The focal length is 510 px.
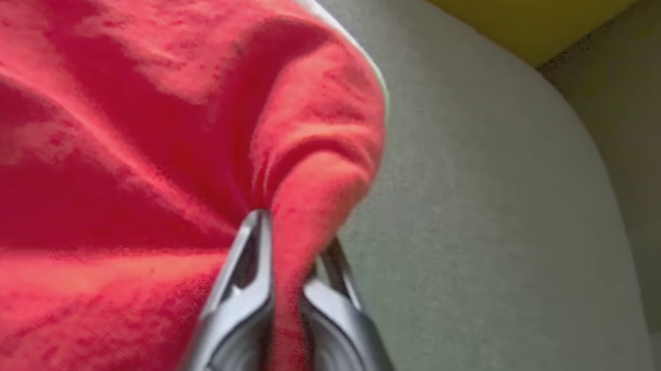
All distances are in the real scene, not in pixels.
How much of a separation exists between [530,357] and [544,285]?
0.135ft

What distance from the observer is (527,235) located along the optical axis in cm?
26.6

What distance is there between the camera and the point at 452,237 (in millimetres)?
233

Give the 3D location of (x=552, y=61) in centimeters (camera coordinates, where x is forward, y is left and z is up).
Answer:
(42.6, -17.6, 9.9)

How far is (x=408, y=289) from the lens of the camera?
0.205 m

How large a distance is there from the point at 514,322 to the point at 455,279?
0.112 feet

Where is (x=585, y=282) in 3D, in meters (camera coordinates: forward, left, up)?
(0.275, -0.129, -0.049)

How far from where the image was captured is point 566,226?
0.291 meters

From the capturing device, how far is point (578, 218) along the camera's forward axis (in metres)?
0.303

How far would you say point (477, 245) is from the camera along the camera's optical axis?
0.240 metres

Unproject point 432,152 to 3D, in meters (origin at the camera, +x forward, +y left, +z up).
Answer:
(0.256, -0.049, 0.016)

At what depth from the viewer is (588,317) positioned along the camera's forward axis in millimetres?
262

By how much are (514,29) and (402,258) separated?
0.836 ft

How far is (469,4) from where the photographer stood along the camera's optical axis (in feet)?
1.254

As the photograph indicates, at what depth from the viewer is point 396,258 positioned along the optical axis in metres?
0.209
